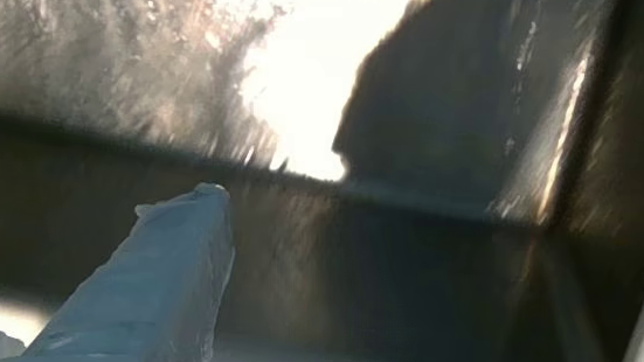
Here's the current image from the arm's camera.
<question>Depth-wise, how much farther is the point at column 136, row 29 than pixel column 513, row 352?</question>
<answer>161 mm</answer>
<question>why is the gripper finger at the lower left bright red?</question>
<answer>it isn't red, it's a pale bluish white.</answer>
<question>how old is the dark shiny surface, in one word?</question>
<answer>unknown</answer>
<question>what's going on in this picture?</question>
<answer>a pale, bluish gripper finger that looks wrapped in something wrinkly reaches in from the lower left over a dark, blurry surface with a bright glare and a shadow above.</answer>
